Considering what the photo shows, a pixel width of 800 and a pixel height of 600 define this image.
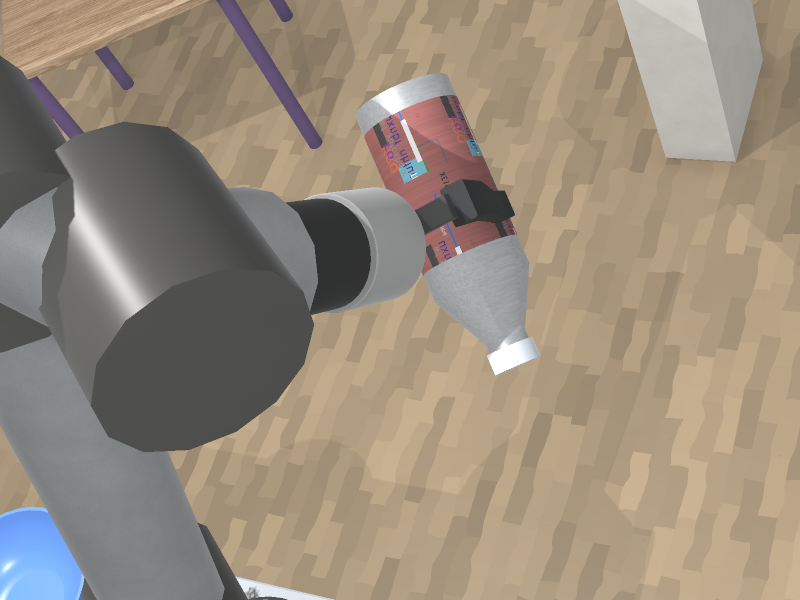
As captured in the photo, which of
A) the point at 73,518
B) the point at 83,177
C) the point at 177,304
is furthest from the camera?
the point at 73,518

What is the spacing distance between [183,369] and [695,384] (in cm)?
166.9

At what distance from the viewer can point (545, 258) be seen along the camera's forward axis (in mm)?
2381

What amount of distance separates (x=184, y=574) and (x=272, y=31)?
7.212ft

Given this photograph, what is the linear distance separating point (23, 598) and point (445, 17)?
5.973ft

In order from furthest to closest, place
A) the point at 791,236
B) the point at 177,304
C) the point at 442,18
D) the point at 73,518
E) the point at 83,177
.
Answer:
the point at 442,18 > the point at 791,236 > the point at 73,518 > the point at 83,177 > the point at 177,304

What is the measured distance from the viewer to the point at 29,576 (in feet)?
4.018

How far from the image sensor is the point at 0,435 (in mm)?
2592

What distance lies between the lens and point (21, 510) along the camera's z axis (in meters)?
1.217

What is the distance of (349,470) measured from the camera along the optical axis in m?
2.289

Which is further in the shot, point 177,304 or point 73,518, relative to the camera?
point 73,518

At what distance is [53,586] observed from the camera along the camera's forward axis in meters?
1.210

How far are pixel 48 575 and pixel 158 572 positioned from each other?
1.342ft

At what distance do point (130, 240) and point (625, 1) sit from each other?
1638mm

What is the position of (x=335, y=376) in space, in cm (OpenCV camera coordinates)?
(-11.2, 13.3, 240.0)

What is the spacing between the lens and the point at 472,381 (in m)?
2.299

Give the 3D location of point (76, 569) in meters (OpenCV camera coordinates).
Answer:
(-0.282, 0.235, 1.203)

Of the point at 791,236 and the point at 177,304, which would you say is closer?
the point at 177,304

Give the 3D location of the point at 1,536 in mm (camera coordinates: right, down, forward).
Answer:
(-355, 210, 1229)

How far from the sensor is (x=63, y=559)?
3.994ft

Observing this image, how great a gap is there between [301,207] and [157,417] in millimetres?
150

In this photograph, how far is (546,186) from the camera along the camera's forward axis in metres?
2.463

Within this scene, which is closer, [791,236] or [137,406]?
[137,406]
